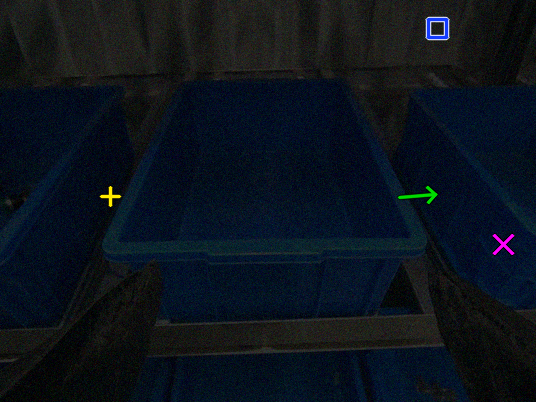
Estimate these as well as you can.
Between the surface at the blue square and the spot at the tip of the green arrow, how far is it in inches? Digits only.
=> 38.2
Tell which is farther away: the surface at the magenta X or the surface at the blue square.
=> surface at the blue square
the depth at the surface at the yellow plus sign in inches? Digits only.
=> 25.3
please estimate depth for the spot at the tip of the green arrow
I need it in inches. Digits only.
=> 22.4
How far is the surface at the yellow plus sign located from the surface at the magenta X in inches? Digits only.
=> 25.2
